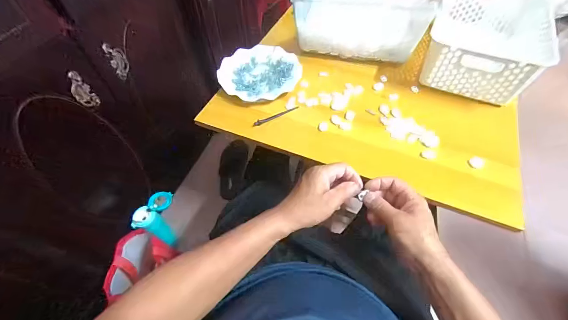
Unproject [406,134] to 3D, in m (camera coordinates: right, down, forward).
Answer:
(0.234, -0.049, 0.520)

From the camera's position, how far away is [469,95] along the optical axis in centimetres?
56.4

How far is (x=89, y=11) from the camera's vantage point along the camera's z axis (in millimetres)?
546

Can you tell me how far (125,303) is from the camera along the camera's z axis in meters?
0.277

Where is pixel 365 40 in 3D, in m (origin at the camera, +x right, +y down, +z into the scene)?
(0.184, -0.272, 0.621)

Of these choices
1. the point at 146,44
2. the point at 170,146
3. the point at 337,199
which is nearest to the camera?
the point at 337,199

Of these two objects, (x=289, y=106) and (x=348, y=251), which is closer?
(x=348, y=251)

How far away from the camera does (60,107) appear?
1.818 ft

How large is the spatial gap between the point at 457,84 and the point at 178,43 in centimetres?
72.1

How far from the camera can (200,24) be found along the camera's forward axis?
0.831 metres

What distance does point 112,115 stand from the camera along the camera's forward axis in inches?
26.34

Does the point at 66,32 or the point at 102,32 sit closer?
the point at 66,32

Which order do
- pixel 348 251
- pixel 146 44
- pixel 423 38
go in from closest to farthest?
1. pixel 348 251
2. pixel 423 38
3. pixel 146 44

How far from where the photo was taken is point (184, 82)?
0.860m

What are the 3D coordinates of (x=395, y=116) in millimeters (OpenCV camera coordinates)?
(221, -86, 544)

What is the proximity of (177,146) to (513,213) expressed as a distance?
871mm

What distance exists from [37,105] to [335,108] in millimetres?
570

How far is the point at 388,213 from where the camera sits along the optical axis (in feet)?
1.215

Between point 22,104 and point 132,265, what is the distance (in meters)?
0.433

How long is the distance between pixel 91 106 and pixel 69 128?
63mm

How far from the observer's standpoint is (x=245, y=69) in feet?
2.111

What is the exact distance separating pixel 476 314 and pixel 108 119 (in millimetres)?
778

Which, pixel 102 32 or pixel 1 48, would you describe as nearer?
pixel 1 48
